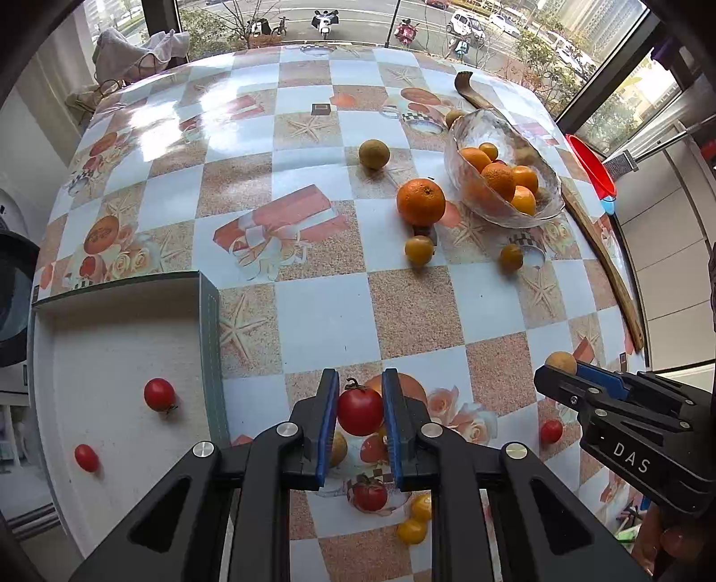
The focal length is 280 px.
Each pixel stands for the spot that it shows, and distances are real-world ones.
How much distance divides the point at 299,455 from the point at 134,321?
0.180 m

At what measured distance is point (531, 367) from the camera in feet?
0.658

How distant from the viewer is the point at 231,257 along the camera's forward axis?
0.609 feet

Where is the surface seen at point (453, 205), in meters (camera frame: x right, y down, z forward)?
(0.083, -0.091, 0.227)

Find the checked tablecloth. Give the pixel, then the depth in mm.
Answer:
(402, 308), 196 mm

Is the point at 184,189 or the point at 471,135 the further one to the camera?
the point at 471,135

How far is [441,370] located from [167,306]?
0.205m

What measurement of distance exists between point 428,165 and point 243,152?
175 mm

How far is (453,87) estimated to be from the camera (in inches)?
11.31

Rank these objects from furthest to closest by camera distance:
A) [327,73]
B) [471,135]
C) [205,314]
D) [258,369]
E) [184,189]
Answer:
[327,73]
[471,135]
[184,189]
[258,369]
[205,314]

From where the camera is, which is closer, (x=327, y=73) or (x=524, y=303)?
(x=524, y=303)

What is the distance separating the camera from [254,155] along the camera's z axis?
0.688 ft

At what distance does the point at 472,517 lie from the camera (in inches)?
1.67

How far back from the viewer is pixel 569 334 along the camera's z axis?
0.216 metres

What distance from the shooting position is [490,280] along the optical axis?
0.701 feet

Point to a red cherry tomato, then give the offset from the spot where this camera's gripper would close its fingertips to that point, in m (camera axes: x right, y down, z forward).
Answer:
[360,411], offset (0.000, 0.009, -0.023)

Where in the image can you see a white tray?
[112,340]

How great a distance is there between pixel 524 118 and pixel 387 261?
0.364 m

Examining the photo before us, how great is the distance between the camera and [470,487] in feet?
0.168

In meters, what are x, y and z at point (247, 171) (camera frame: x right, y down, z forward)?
(-0.099, -0.117, 0.205)
